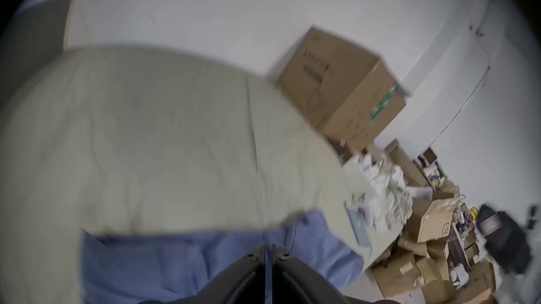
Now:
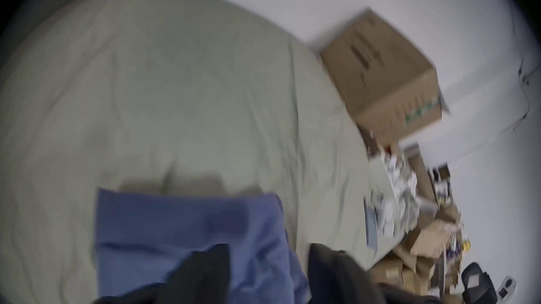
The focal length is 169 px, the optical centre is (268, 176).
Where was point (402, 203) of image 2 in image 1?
[390, 196]
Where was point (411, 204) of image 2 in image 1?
[400, 194]
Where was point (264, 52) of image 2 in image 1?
[218, 94]
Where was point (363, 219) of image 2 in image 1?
[347, 222]
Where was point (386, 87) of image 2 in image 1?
[341, 93]
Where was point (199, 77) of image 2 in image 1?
[160, 128]
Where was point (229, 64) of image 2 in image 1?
[186, 112]
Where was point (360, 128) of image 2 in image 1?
[330, 140]
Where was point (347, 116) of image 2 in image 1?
[311, 132]
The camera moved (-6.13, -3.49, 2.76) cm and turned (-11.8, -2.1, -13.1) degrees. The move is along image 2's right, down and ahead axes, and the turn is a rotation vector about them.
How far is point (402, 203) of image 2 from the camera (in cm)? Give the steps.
Match in image 1: (390, 196)
Lens distortion: too large to triangulate
Depth by eye: about 66.7 cm
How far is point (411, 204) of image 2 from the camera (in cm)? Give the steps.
Match in image 1: (400, 194)
Lens distortion: too large to triangulate
Depth by eye: about 72.3 cm
